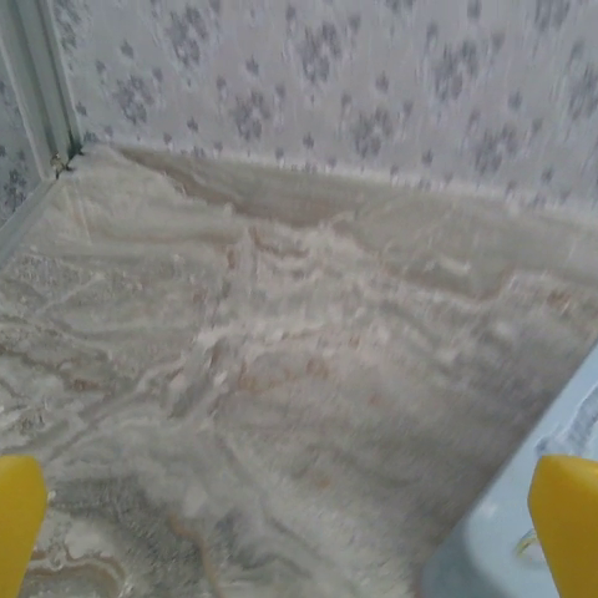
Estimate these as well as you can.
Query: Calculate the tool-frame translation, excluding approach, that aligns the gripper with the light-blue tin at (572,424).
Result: right: 122mm, down: 64mm
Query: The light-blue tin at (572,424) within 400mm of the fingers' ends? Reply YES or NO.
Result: YES
